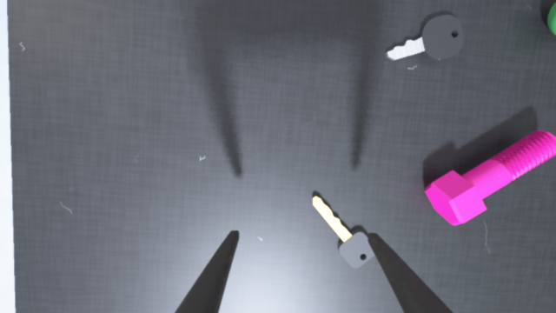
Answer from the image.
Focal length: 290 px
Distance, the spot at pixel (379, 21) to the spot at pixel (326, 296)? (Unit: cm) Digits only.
16.3
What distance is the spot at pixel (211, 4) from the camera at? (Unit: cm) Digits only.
15.5
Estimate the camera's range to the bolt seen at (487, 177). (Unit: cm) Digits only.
15.7
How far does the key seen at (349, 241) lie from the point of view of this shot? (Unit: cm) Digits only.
17.2
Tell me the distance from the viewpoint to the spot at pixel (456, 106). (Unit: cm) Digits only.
17.0
